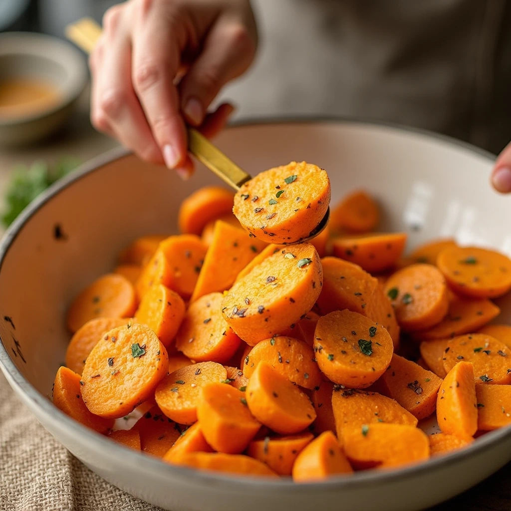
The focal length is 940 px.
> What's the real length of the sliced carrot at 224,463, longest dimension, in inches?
1.9
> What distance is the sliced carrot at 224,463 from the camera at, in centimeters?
40.7
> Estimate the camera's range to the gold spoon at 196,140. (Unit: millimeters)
542
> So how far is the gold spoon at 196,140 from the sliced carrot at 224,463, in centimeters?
20.8
